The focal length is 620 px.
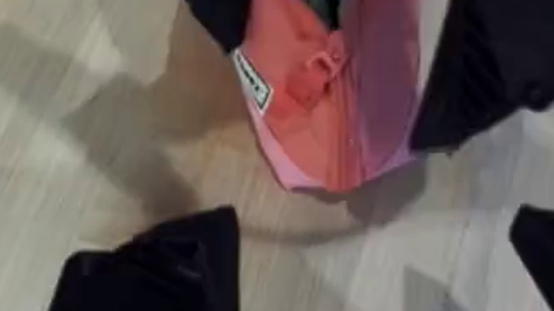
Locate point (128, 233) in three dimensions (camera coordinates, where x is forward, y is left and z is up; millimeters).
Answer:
(306, 75, -39)

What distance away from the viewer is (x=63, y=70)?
1.106ft

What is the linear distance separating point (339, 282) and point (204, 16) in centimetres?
14.6

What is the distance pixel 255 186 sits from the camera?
325 mm

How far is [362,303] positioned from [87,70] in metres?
0.193

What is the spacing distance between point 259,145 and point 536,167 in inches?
6.04

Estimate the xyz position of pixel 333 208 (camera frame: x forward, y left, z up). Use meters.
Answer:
(0.326, -0.030, -0.028)

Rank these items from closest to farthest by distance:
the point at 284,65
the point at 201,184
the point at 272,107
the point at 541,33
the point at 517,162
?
the point at 541,33, the point at 284,65, the point at 272,107, the point at 201,184, the point at 517,162

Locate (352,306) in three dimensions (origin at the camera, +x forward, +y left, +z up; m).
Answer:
(0.307, -0.037, -0.075)

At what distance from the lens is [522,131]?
0.359 metres

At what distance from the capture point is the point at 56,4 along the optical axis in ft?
1.159

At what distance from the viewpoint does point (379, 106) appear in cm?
28.6

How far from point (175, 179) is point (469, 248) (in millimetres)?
157

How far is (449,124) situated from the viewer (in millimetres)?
216

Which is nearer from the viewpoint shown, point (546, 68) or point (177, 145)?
point (546, 68)

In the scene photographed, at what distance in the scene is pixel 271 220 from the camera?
0.319 meters

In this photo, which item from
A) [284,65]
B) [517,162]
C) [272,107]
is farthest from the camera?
[517,162]

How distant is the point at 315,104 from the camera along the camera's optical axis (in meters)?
0.274

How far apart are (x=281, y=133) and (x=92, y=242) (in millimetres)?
109

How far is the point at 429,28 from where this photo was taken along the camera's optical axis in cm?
38.0

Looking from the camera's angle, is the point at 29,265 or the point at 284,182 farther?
the point at 284,182

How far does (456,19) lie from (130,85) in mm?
198

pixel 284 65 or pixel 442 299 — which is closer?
pixel 284 65
